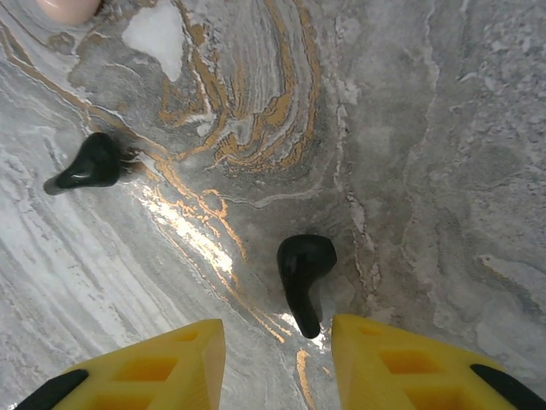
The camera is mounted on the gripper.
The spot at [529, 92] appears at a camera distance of 78 mm.
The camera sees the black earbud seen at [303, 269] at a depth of 90 mm.
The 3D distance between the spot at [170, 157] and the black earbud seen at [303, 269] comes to 53 mm.
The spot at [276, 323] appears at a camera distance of 107 mm.
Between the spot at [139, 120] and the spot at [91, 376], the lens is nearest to the spot at [91, 376].
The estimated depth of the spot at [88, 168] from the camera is 98 mm.
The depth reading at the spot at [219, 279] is 108 mm.
